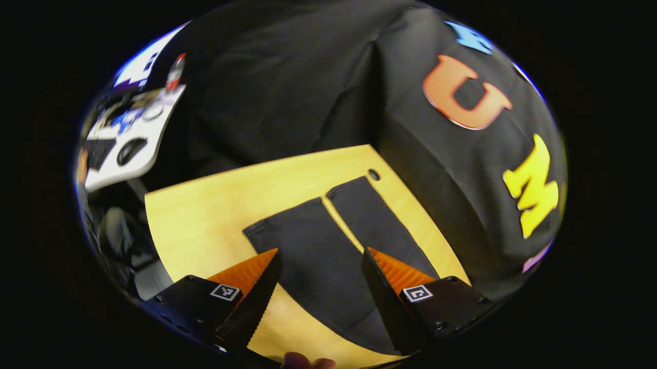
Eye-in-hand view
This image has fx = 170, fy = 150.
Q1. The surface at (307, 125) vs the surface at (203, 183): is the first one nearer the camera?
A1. No.

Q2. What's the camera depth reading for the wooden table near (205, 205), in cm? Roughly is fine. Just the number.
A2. 24

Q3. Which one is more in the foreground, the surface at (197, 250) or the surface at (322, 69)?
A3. surface at (197, 250)

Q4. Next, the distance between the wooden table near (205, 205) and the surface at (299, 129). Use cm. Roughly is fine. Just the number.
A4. 60

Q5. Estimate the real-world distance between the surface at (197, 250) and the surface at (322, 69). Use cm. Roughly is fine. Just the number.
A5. 76

